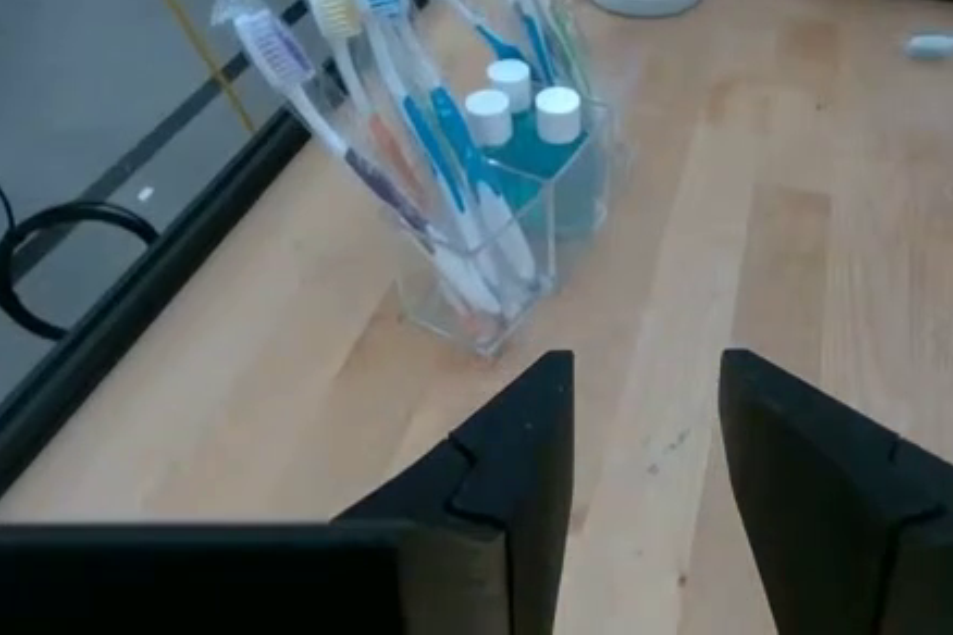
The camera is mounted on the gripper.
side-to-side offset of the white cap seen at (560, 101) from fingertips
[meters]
Maybe 0.020 m to the left.
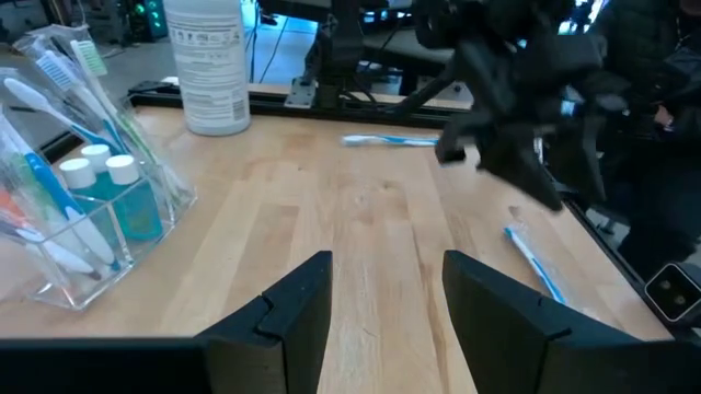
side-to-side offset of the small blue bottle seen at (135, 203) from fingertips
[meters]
Maybe 0.217 m to the left.
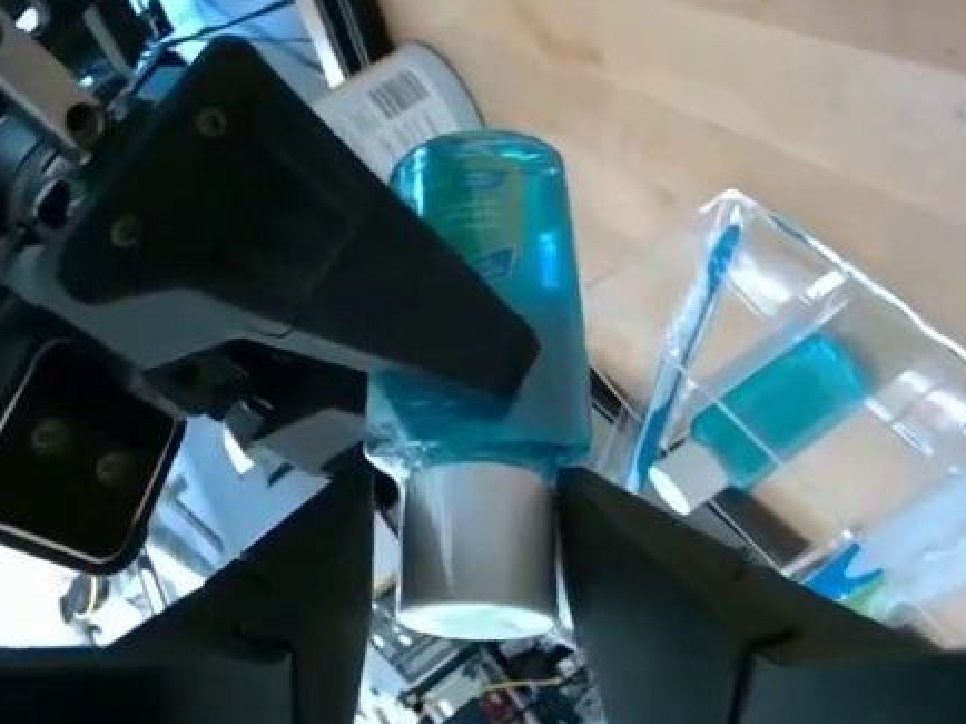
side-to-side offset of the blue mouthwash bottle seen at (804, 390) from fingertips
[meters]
Maybe 0.153 m to the right.
